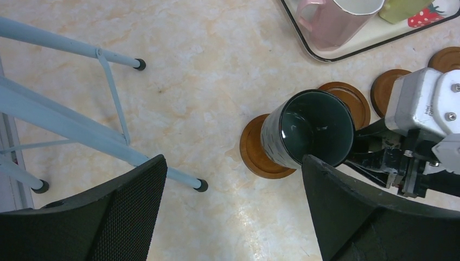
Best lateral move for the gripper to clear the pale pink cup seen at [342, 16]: left.
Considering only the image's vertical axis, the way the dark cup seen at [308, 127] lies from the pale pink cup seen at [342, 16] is down.
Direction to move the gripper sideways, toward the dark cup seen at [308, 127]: right.
